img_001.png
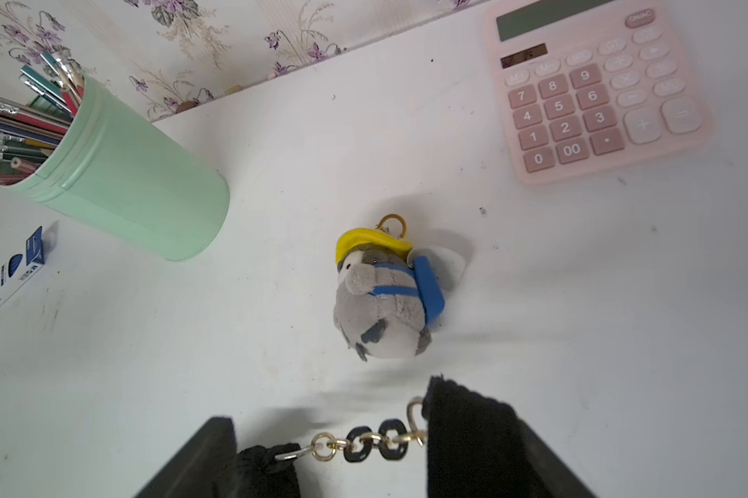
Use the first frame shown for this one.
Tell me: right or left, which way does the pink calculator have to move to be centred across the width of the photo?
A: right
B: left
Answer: B: left
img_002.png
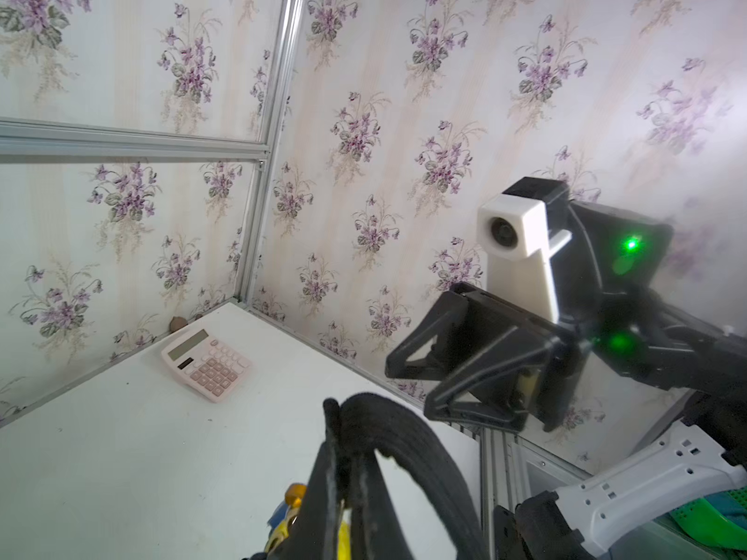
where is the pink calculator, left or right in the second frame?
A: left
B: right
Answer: A: left
